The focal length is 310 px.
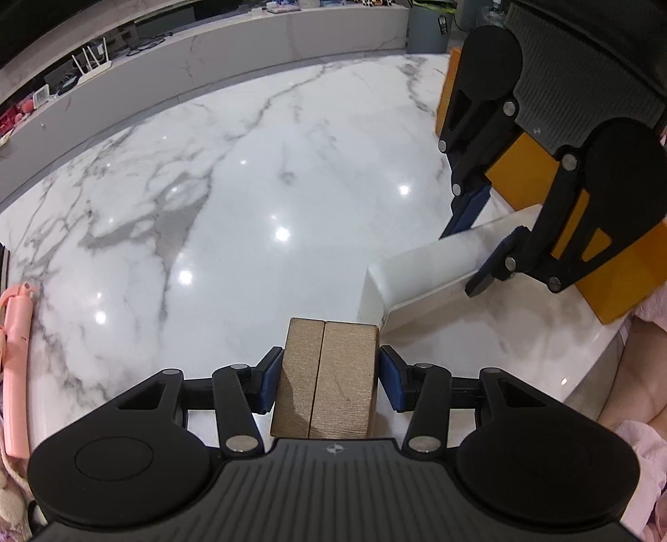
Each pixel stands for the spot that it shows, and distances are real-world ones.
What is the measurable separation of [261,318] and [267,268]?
0.042m

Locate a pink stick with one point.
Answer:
(17, 371)

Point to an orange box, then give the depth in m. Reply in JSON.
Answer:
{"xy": [521, 174], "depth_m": 0.251}

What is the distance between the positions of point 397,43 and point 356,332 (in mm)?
2071

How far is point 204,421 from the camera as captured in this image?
18.0 cm

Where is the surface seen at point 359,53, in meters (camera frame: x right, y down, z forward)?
(0.154, -1.317, 1.484)

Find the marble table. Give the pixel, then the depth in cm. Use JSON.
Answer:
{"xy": [234, 199], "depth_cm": 28.1}

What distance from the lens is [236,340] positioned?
21.1cm

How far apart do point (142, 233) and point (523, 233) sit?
0.308 meters

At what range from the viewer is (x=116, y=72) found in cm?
95.6

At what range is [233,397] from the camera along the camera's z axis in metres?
0.084

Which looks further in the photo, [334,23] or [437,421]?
[334,23]

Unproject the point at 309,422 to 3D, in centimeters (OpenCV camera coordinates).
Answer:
(-1.0, 6.1, 12.2)

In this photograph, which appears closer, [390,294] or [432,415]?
[432,415]

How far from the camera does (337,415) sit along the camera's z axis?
0.403 ft

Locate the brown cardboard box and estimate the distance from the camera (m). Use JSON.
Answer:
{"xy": [327, 380], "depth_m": 0.131}

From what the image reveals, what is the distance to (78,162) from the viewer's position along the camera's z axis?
1.117 ft

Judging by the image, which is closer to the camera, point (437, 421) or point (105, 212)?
point (437, 421)

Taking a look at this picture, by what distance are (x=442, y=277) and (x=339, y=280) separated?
9.2 centimetres

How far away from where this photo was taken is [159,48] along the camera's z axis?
3.231 ft

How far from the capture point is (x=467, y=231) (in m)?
0.176
